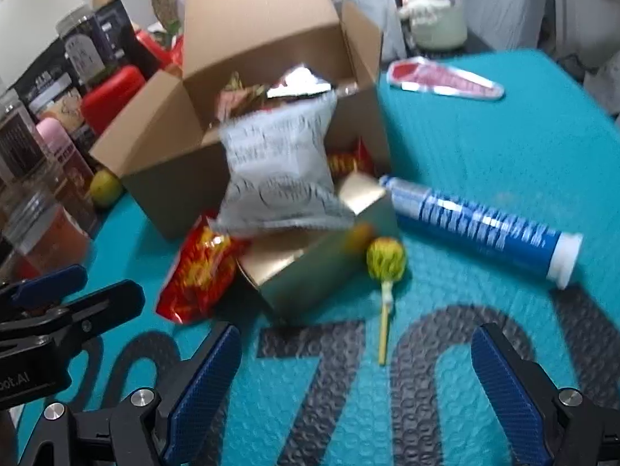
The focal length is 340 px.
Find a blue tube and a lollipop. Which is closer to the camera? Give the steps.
Blue tube: at (535, 248), depth ≈ 17.7 cm
Lollipop: at (386, 258), depth ≈ 20.3 cm
Depths: 17.7 < 20.3
Closer to the camera: blue tube
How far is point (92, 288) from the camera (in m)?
0.286
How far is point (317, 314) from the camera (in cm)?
21.3
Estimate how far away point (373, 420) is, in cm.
15.9
